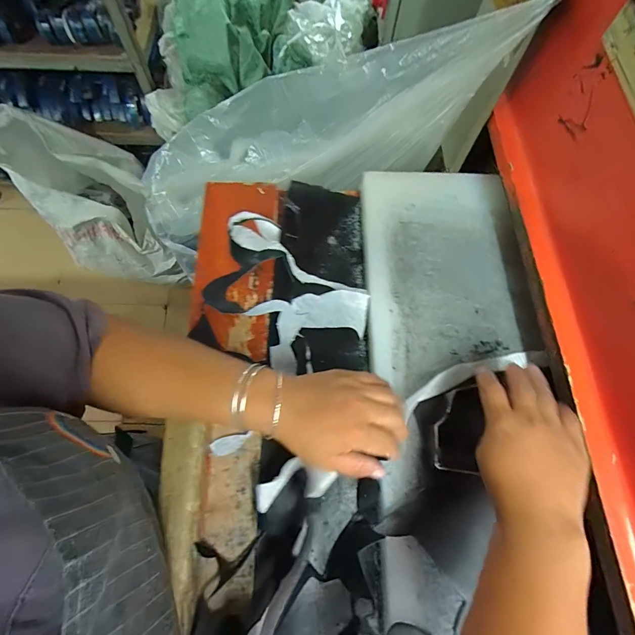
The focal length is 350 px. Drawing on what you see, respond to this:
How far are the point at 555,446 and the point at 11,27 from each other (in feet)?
4.695

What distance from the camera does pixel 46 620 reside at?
182mm

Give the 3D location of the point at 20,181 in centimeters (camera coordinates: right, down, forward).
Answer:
(-83.6, -38.2, 98.3)

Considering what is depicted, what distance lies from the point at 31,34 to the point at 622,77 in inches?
51.06

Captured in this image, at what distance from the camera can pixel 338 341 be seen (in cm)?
48.2

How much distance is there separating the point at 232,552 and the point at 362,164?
21.64 inches

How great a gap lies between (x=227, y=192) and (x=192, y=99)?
61.1cm

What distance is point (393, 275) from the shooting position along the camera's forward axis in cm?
48.4

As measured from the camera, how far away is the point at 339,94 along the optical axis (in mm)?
557

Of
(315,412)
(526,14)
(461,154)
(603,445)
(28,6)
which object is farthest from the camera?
(28,6)

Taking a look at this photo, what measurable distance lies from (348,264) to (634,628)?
471 mm

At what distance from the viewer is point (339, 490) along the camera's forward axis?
0.416 meters

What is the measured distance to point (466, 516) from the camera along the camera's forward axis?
0.378 m

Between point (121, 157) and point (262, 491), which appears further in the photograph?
point (121, 157)

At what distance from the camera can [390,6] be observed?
84.1 cm

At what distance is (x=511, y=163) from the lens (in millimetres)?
470

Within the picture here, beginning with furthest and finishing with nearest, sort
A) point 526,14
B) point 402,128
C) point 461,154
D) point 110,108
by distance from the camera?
point 110,108 → point 461,154 → point 402,128 → point 526,14

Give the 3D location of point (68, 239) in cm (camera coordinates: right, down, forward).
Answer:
(-82.6, -25.7, 115.8)

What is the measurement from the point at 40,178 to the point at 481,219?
4.427ft

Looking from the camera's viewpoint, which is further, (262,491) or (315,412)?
(262,491)

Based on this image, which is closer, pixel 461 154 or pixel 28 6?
pixel 461 154

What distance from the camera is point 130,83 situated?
1074 millimetres

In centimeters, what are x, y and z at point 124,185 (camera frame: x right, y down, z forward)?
(-68.6, -46.8, 124.2)
